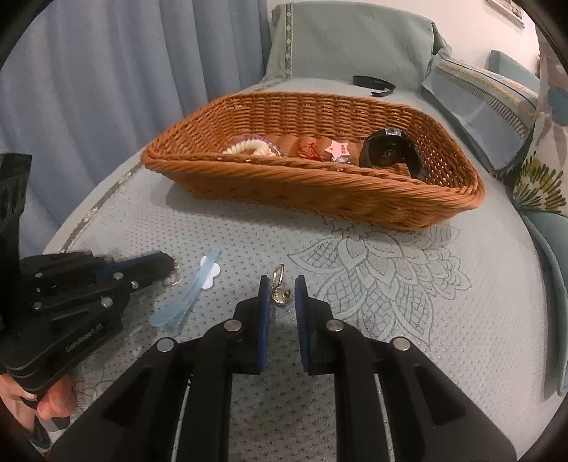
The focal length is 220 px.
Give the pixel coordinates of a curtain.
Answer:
(107,71)

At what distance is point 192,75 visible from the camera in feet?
1.762

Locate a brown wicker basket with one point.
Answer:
[320,192]

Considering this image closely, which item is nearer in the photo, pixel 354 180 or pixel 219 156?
pixel 354 180

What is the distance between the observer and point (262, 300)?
0.313 ft

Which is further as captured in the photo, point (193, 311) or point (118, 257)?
point (118, 257)

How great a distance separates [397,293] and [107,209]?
0.340 metres

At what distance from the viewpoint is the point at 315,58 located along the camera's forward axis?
2.489 ft

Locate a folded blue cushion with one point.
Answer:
(479, 96)

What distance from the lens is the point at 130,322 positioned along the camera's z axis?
124mm

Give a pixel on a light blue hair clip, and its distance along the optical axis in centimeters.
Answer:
[192, 291], 14.1 centimeters

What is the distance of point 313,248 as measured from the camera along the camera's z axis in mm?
159

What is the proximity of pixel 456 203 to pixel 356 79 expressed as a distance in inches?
33.94

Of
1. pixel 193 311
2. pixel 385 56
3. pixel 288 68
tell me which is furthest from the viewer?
pixel 288 68

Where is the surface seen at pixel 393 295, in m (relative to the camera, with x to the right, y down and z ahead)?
(0.073, 0.043, 0.128)

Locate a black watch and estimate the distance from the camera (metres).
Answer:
(389,153), 0.178 metres

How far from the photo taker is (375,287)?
0.133m

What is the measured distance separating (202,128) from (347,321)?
248 mm

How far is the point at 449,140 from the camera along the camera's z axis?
0.486 feet

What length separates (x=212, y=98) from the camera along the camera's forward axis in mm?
681

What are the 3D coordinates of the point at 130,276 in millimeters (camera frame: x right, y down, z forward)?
(-98, 29, 114)

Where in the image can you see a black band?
(375, 84)

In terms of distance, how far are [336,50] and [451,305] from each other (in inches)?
41.31
